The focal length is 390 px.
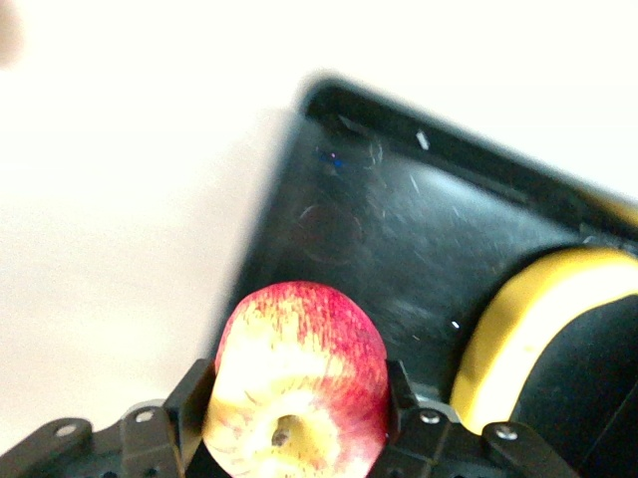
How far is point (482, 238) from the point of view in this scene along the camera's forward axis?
0.913ft

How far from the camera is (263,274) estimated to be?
29.4 centimetres

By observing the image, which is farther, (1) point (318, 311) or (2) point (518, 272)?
(2) point (518, 272)

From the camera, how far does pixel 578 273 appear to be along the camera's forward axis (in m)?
0.246

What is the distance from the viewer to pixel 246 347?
0.134 meters

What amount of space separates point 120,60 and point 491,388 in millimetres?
343

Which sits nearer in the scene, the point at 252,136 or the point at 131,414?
the point at 131,414

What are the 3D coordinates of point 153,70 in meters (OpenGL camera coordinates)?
(-0.118, 0.121, -0.267)

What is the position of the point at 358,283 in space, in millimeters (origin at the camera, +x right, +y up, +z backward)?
(27, -30, -291)

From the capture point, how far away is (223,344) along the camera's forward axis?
5.85 inches

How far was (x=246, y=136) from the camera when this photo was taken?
27.4 centimetres

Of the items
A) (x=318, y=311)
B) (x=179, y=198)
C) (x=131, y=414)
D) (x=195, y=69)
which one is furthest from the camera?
(x=179, y=198)

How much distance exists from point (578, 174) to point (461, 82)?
105mm

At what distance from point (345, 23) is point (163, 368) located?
29.8cm

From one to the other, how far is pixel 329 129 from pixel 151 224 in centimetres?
15.1

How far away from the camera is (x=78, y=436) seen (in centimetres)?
10.1

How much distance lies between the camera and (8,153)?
0.937ft

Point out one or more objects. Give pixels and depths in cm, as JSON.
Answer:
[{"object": "banana", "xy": [523, 329], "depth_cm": 25.2}]
